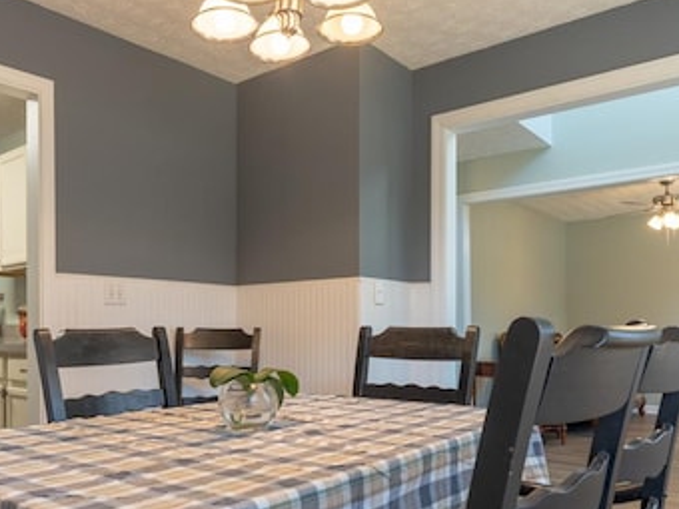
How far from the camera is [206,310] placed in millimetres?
3505

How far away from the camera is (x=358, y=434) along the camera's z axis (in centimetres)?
133

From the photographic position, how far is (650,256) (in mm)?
7768

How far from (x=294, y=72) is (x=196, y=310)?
1415 mm

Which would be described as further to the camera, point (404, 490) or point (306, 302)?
point (306, 302)

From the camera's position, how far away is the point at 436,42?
3.28 metres

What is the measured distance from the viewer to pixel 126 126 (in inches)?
125

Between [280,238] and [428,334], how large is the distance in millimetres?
1536

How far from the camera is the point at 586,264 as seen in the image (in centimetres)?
826

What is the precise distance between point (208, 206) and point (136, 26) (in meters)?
1.00

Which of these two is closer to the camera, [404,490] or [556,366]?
[556,366]

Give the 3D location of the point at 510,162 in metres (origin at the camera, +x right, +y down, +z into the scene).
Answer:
(1.39, -0.74, 5.29)

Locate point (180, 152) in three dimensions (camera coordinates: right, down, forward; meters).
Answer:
(-0.87, -0.55, 3.44)

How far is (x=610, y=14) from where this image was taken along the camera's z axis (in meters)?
2.98

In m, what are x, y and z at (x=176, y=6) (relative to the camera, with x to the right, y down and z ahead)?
(-0.73, -1.10, 2.87)

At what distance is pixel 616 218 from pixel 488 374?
5.15 metres

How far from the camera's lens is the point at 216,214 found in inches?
143

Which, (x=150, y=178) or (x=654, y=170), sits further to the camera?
(x=654, y=170)

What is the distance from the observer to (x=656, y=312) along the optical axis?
7665 millimetres

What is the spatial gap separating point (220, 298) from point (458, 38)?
1877mm

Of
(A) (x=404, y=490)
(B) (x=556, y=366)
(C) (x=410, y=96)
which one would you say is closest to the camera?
(B) (x=556, y=366)

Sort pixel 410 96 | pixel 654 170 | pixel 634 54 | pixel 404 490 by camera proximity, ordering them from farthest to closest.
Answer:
pixel 654 170 → pixel 410 96 → pixel 634 54 → pixel 404 490

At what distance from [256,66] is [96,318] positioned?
1629mm
